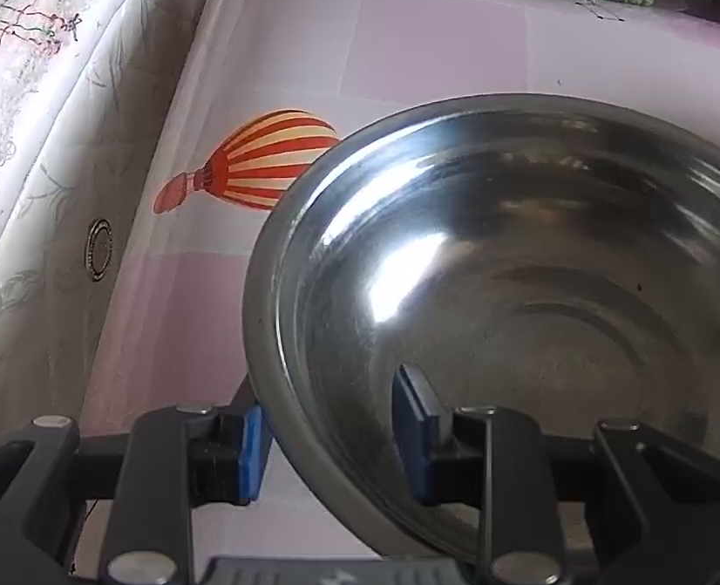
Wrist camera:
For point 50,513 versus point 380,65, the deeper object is point 380,65.
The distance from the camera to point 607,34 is 343 mm.
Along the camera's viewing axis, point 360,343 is 167 mm out.
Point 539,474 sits 83 mm from the camera.
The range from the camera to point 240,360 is 246 mm.
